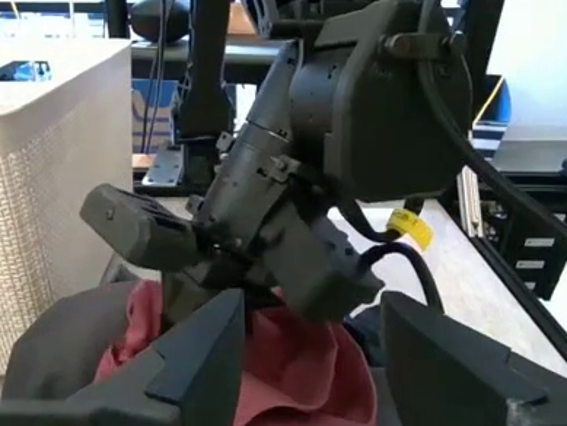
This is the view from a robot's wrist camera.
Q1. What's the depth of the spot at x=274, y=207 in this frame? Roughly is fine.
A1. About 23 cm.

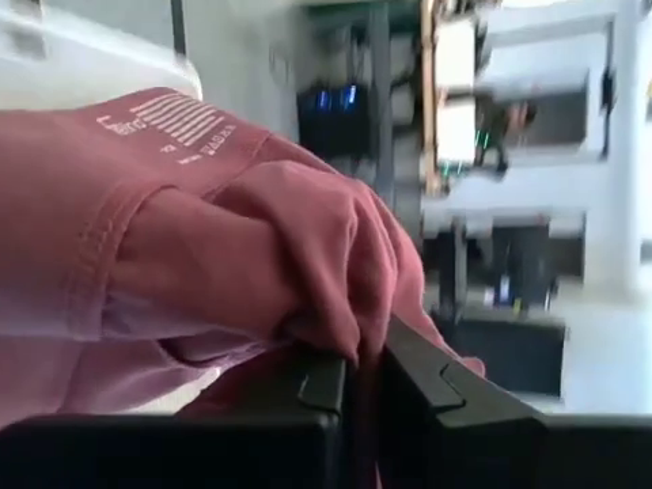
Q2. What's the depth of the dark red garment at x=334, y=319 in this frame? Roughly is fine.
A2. About 8 cm.

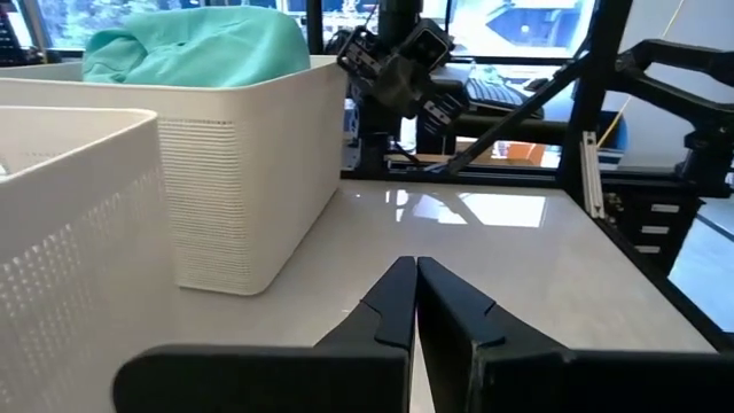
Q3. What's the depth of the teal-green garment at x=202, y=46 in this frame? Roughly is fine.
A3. About 40 cm.

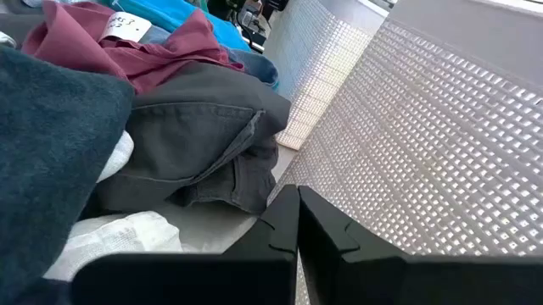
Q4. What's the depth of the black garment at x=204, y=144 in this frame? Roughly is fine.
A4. About 21 cm.

